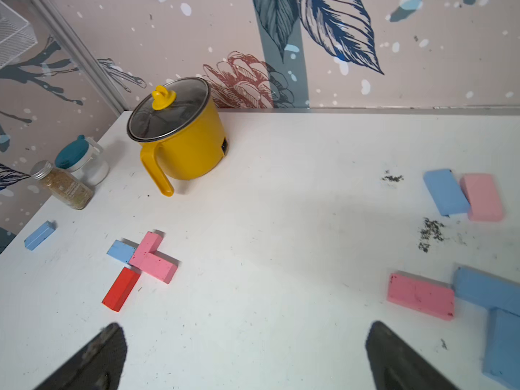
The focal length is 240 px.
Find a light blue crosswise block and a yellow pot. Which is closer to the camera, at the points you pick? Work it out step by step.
Light blue crosswise block: at (482, 289), depth ≈ 25.7 cm
Yellow pot: at (173, 123), depth ≈ 41.4 cm
Comparison: 25.7 < 41.4
Closer: light blue crosswise block
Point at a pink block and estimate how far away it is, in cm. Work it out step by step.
Location: (425, 296)
Edge pixels: (418, 310), (426, 281)
Span in pixels = √((426 − 418)² + (310 − 281)²) = 30 px
Real span ≈ 3.2 cm
Depth = focal length × real span / span in pixels = 240 × 3.2 / 30 = 25.6 cm
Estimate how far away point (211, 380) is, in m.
0.300
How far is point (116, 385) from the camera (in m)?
0.090
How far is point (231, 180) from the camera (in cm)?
47.6
